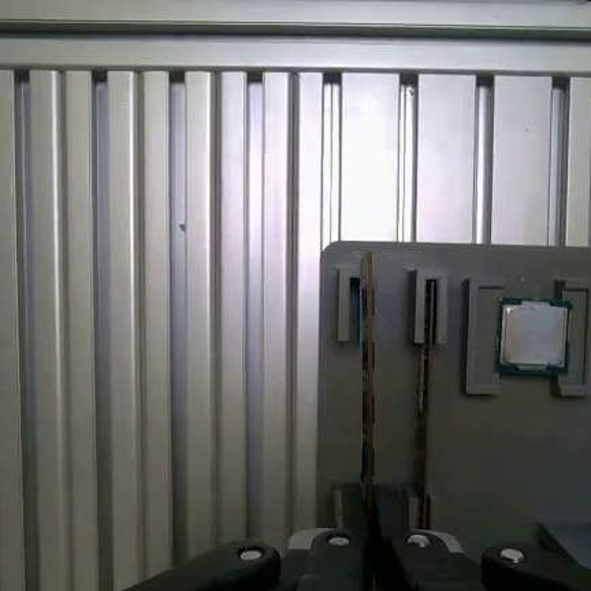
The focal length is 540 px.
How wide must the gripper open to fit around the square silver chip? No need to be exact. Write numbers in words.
thirty-three millimetres
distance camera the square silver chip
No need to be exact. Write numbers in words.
two hundred sixty-five millimetres
